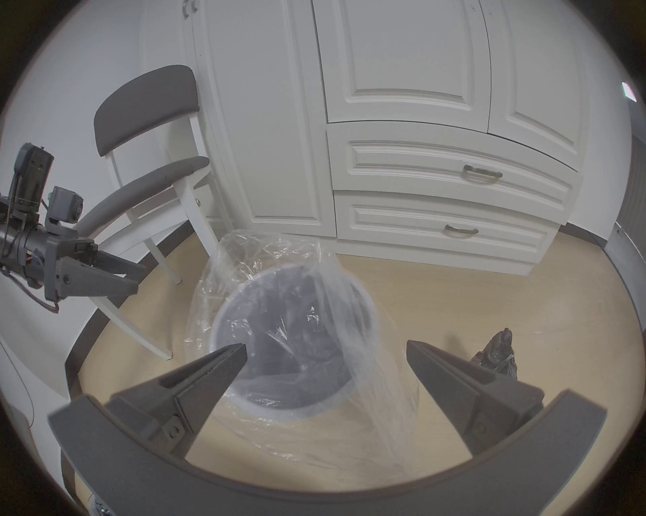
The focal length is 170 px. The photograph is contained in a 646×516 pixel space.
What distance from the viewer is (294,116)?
0.377m

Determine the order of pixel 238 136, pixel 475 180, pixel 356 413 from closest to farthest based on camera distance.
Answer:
pixel 356 413 < pixel 475 180 < pixel 238 136

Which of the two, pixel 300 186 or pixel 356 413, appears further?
pixel 300 186

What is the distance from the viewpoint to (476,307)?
414mm

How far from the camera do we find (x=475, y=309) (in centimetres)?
41.1

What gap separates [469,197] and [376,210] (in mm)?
266

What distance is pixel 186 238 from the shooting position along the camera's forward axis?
950 millimetres

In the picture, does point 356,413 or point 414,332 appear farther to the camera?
point 414,332

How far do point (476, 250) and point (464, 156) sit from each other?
1.036ft

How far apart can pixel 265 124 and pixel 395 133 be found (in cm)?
35.1

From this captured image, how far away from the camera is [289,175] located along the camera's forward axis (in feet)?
1.642

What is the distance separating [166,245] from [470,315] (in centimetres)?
145.9

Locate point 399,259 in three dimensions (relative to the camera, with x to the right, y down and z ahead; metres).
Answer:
(0.276, 0.002, 0.597)

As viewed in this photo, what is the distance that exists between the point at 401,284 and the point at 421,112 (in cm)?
47.7

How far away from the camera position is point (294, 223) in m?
0.622

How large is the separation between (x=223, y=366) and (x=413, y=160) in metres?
0.487

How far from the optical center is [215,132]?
44.7cm

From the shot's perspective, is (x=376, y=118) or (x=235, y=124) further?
(x=235, y=124)

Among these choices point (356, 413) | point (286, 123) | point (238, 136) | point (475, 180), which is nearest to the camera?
point (356, 413)

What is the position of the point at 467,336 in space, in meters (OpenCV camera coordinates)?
(0.387, 0.209, 0.360)

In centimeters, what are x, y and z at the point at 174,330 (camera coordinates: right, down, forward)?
(-51.7, 25.1, 46.6)

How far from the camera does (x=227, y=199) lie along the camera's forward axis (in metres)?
0.637

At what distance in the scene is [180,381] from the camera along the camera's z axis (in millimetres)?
43
